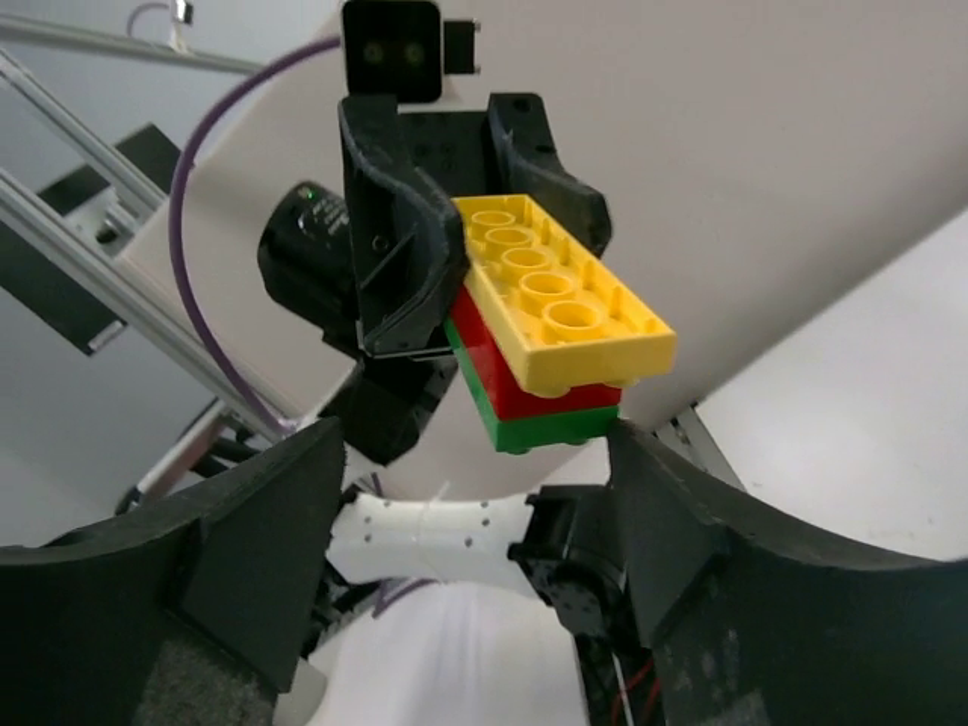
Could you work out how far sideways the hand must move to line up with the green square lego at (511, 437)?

0.9 cm to the right

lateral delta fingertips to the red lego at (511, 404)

0.9 cm to the right

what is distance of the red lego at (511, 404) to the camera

13.3 cm

